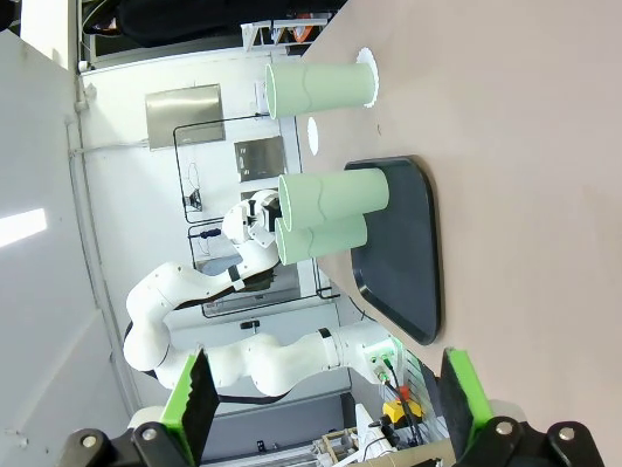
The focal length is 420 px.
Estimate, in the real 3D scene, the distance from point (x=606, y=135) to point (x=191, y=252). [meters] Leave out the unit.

4.27

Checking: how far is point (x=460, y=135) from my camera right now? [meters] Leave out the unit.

0.43

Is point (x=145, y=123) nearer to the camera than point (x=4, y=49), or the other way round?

point (x=4, y=49)

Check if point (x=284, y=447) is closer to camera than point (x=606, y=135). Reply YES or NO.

NO

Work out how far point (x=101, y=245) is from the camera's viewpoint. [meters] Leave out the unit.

4.03

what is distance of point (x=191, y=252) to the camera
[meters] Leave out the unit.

4.25

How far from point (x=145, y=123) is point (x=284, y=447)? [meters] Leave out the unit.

4.25

